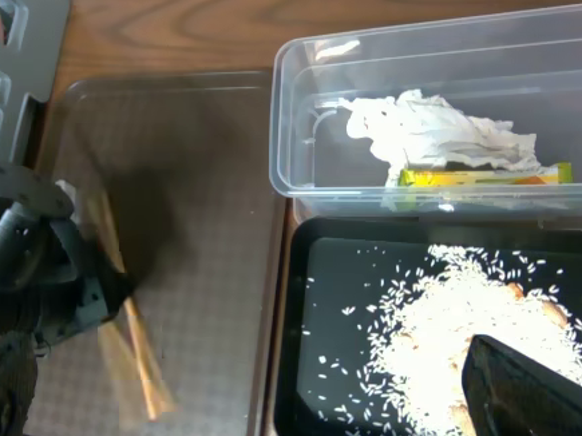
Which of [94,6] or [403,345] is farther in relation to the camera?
[94,6]

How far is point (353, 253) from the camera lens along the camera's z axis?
0.399 m

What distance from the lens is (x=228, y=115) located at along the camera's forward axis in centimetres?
45.6

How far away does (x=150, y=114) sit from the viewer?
474 mm

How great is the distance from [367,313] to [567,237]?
0.168 meters

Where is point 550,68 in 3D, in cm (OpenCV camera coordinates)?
(22.1, -12.8, 39.5)

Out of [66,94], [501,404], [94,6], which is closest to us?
[501,404]

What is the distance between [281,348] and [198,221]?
148 millimetres

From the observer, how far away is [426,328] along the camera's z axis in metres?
0.373

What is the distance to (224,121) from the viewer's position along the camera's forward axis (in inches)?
17.90

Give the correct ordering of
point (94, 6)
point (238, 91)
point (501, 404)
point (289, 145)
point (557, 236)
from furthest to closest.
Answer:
point (94, 6) > point (238, 91) > point (557, 236) > point (289, 145) > point (501, 404)

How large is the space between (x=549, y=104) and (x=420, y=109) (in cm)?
11.0

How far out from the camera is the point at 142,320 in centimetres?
41.6

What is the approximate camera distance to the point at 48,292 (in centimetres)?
28.7

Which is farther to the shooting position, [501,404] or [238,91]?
[238,91]

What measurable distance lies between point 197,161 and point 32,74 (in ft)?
0.781

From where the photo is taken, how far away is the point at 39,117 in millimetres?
497

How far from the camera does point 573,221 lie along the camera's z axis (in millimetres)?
371

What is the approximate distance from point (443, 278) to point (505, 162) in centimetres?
10.7

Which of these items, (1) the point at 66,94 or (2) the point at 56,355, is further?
(1) the point at 66,94

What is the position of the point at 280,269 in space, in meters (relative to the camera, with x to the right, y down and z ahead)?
(-0.011, 0.048, 0.404)

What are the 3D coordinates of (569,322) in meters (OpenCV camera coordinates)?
(0.212, 0.080, 0.357)

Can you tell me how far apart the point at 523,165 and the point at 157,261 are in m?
0.338
